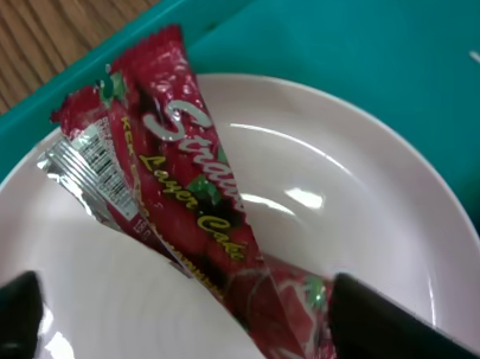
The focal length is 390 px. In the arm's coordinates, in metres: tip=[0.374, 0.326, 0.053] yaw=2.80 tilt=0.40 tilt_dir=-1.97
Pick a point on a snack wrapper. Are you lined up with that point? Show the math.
Snack wrapper: at (187, 213)
Going straight down, the gripper lands at: (182, 279)
Error right in the image ≈ 0.002 m
Error up in the image ≈ 0.019 m
Image right, in the arm's axes = (cos(yaw), sin(yaw)) = (cos(2.80), sin(2.80)) = (-0.942, 0.335)
Image up, in the arm's axes = (-sin(yaw), cos(yaw)) = (-0.335, -0.942)
Move = error right × image right + error up × image up = 0.002 × (-0.942, 0.335) + 0.019 × (-0.335, -0.942) = (-0.008, -0.017) m
Target = tip + move = (0.374, 0.326) + (-0.008, -0.017) = (0.366, 0.309) m
Distance to move = √((-0.008)² + (-0.017)²) = 0.019 m
Lined up (within 0.02 m)? 0.019 < 0.02, so yes
